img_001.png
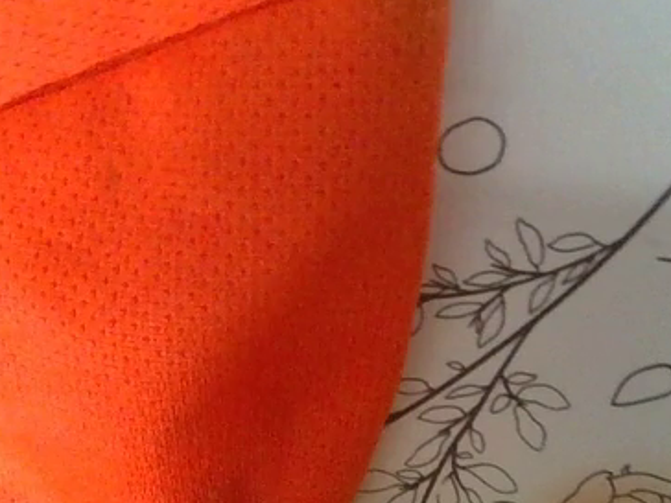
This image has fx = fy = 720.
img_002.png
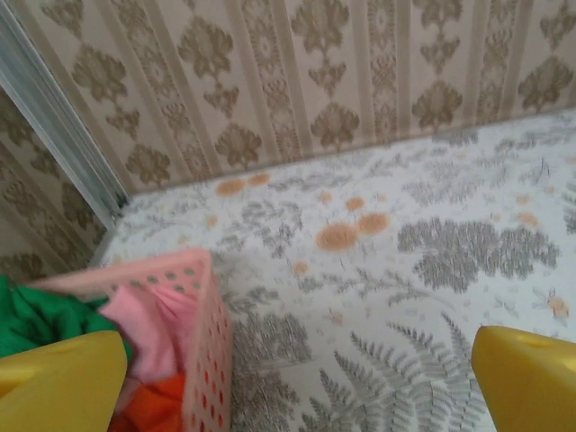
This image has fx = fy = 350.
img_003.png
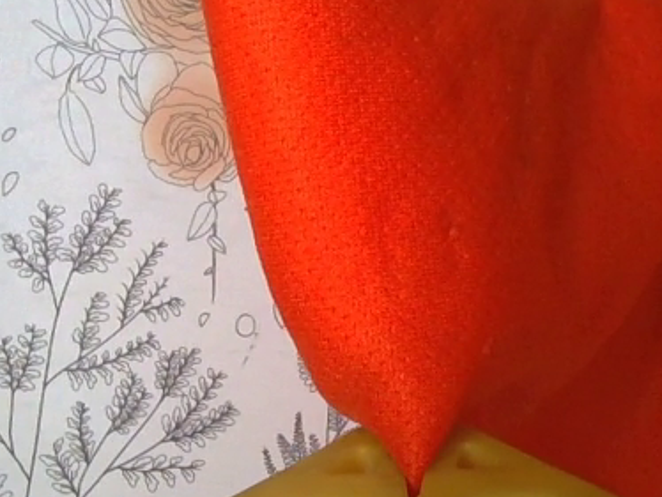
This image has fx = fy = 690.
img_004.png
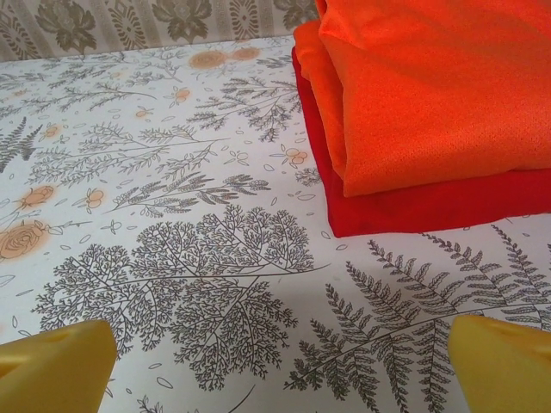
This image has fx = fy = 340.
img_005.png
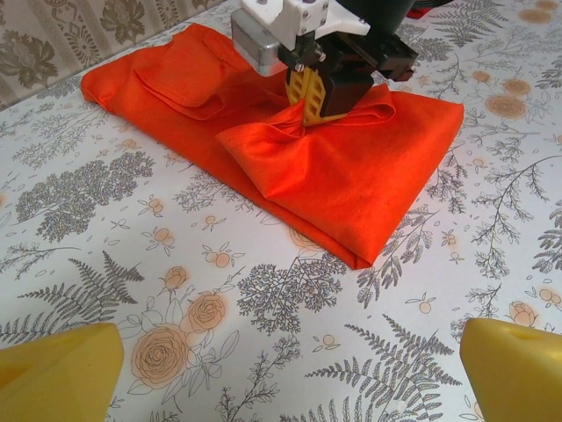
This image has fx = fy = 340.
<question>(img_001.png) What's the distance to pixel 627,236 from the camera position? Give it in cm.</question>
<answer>7.0 cm from the camera.</answer>
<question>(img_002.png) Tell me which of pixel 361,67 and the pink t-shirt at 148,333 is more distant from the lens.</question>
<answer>Pixel 361,67 is further.</answer>
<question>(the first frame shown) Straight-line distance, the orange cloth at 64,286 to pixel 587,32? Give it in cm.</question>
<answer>About 5.7 cm apart.</answer>
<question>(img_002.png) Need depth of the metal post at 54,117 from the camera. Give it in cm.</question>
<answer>Somewhere near 45.2 cm.</answer>
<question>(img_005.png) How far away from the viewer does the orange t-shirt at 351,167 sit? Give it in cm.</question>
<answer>Close to 27.5 cm.</answer>
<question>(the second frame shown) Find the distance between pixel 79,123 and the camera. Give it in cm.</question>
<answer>Approximately 47.7 cm.</answer>
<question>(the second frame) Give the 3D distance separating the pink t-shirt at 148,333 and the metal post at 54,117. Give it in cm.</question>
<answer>About 36.8 cm.</answer>
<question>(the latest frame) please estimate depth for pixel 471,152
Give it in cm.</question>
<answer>32.8 cm.</answer>
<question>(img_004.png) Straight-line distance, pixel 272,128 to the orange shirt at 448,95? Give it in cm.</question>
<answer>About 13.9 cm apart.</answer>
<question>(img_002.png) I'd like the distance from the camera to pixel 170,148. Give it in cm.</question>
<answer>Estimated at 51.2 cm.</answer>
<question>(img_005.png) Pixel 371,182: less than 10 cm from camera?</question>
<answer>No</answer>
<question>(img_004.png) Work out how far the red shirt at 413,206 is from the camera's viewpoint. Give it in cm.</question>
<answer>Approximately 18.7 cm.</answer>
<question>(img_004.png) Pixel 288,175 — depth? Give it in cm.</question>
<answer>Maybe 23.3 cm.</answer>
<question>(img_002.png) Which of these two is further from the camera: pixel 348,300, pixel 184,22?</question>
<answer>That would be pixel 184,22.</answer>
